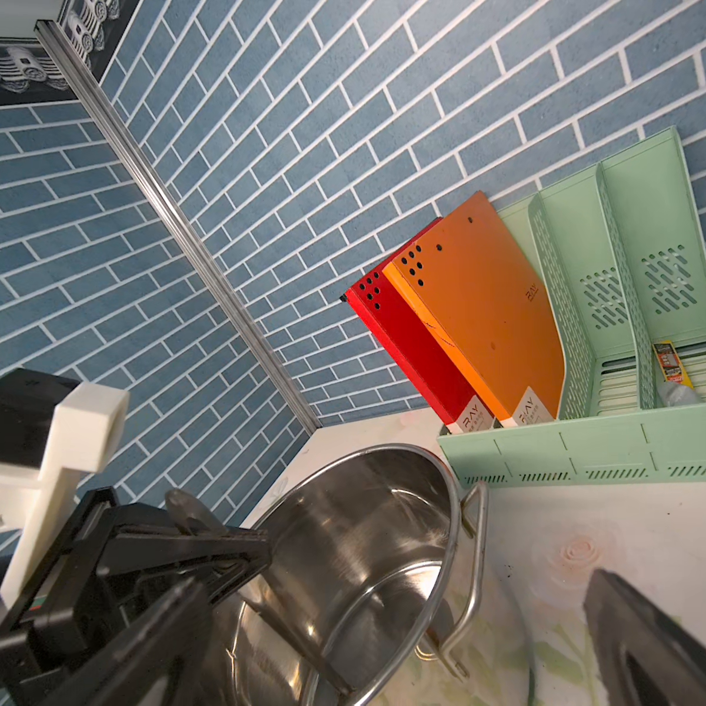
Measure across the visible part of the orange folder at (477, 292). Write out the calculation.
Real size: about 26.5 cm
Opposite edges: (430, 229), (558, 401)
Size in the image = sqrt((558 - 430)^2 + (401 - 229)^2) = 214 px
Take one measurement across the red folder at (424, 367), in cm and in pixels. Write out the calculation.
Real size: about 22.4 cm
Opposite edges: (373, 269), (458, 432)
Size in the image = sqrt((458 - 373)^2 + (432 - 269)^2) = 184 px
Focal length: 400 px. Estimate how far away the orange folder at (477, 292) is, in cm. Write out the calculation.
Distance = focal length * real size / size in the image = 400 * 26.5 / 214 = 49.5 cm
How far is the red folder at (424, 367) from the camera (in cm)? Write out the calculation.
Distance = focal length * real size / size in the image = 400 * 22.4 / 184 = 48.7 cm
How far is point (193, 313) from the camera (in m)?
0.904
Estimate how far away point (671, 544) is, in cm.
37.3
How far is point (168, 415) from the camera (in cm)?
82.5
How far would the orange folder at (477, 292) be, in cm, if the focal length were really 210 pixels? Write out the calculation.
Distance = focal length * real size / size in the image = 210 * 26.5 / 214 = 26.0 cm
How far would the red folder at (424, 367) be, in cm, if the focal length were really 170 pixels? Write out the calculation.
Distance = focal length * real size / size in the image = 170 * 22.4 / 184 = 20.7 cm
